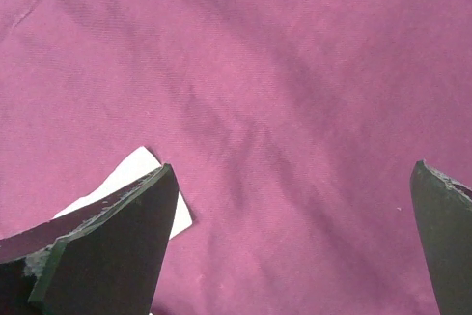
Distance from the jaw tips to the cloth at x=309, y=40 along the approach axis? Use a full sentence.
Answer: The axial distance from the jaws to the cloth at x=309, y=40 is 5.0 in.
